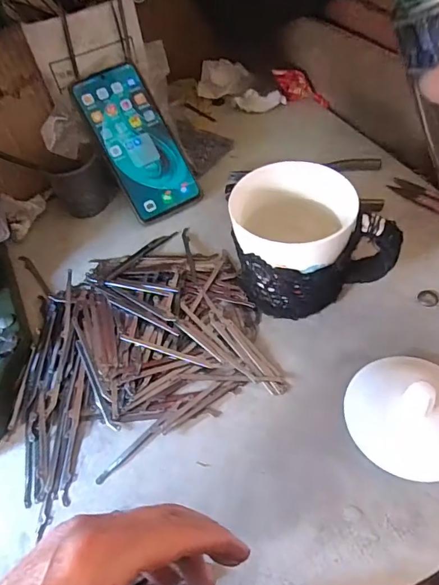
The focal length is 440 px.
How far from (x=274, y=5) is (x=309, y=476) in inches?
21.15

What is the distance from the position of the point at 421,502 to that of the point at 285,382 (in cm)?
11.6

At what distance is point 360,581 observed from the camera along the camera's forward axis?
258 millimetres

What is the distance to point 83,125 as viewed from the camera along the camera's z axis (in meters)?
0.46

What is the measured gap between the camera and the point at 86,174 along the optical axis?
46.9 centimetres

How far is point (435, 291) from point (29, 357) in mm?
349

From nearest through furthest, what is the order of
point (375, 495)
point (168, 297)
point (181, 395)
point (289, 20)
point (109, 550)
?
point (109, 550) < point (375, 495) < point (181, 395) < point (168, 297) < point (289, 20)

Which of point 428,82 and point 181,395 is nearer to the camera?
point 428,82

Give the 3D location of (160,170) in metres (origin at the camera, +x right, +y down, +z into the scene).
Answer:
(-0.063, -0.131, 0.474)

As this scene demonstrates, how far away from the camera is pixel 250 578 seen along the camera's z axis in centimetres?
26.1

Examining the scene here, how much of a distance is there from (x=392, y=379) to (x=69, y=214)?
0.37 metres

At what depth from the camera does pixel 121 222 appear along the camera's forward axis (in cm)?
47.8

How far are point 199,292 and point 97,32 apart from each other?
0.965 feet

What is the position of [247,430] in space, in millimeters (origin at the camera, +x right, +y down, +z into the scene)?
(20, 100, 320)

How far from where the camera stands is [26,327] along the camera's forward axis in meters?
0.39

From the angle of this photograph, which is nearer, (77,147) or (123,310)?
(123,310)

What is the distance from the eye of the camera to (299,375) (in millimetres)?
342

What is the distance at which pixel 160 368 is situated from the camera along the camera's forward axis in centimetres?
35.4

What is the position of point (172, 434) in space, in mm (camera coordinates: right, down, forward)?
(-35, 104, 325)

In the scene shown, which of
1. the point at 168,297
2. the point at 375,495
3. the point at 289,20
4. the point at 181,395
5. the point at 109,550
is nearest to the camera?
the point at 109,550

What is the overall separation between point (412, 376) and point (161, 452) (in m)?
0.19

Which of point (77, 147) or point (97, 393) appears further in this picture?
point (77, 147)

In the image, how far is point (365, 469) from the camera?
0.29 metres
